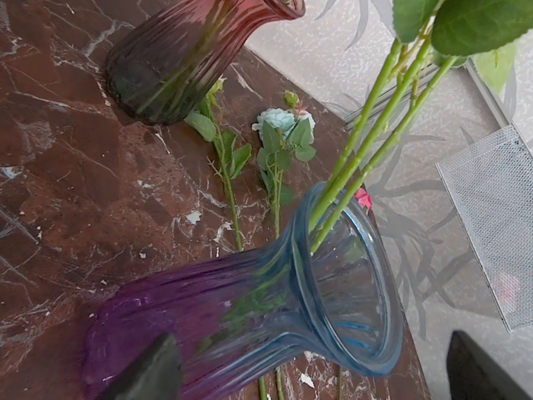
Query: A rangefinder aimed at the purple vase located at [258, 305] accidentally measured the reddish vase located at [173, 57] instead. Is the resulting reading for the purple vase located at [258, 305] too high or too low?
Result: too high
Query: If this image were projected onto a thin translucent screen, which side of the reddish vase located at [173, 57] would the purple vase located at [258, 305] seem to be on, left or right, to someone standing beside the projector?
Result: right
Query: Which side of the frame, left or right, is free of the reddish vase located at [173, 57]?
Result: right
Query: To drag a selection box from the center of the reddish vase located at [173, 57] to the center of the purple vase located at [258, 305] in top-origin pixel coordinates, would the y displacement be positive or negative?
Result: positive
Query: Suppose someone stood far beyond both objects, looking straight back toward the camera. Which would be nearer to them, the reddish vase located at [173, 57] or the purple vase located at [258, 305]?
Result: the reddish vase
